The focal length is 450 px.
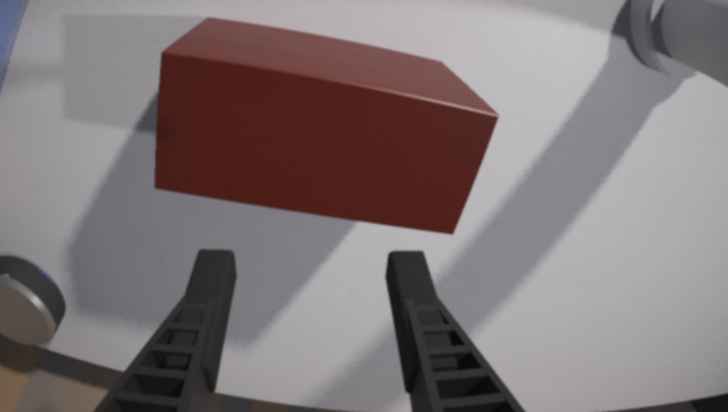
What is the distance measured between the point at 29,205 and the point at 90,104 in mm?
109

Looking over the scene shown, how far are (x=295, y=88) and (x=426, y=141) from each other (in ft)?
0.19

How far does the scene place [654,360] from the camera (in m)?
0.50

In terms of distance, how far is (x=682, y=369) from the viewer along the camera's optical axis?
0.53 m

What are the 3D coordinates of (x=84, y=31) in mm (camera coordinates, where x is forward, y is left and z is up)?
(225, 169, 106)

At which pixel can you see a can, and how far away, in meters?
(20, 300), 0.287 meters

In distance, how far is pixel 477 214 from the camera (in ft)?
1.08

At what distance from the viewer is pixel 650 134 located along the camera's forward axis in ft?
1.02

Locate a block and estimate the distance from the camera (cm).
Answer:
(317,127), 18.0 cm

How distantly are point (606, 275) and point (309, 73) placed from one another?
13.90 inches

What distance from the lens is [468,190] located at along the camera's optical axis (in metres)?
0.20

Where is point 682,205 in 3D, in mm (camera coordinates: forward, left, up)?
(357, -301, -4)

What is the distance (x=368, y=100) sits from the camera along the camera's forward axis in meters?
0.18

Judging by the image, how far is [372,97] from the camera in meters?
0.18

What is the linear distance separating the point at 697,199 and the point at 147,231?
483 millimetres

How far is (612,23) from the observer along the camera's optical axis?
0.26m
